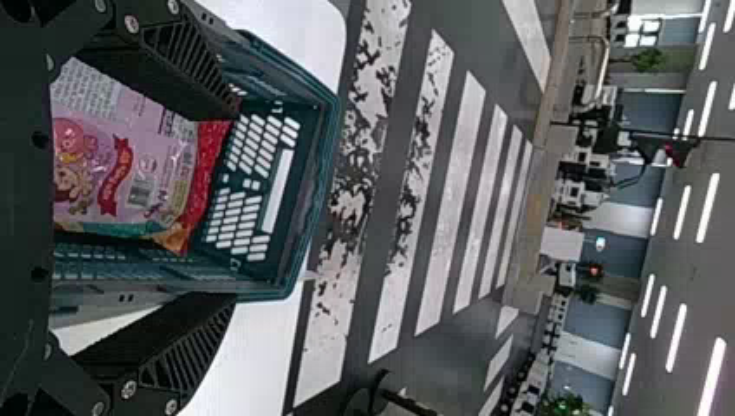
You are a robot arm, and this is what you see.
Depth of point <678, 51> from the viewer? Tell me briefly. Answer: Looks like 11.31m.
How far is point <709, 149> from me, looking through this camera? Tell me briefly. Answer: 7.22m from the camera.
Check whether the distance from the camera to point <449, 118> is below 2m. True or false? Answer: False
